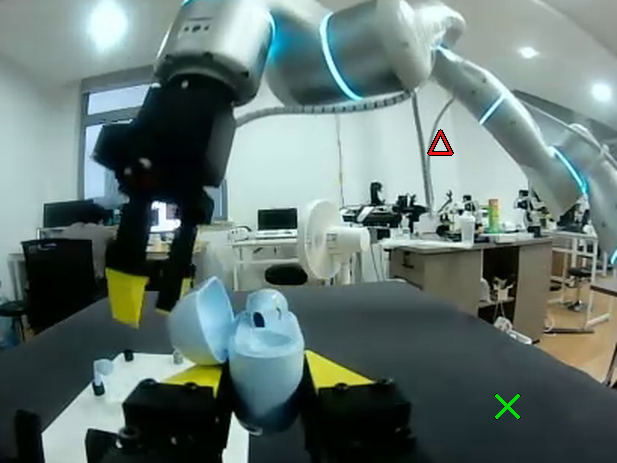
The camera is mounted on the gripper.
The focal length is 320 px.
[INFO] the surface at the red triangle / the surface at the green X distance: 306.6 centimeters.
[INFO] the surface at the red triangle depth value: 286.2 centimeters.
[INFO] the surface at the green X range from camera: 19.9 centimeters.
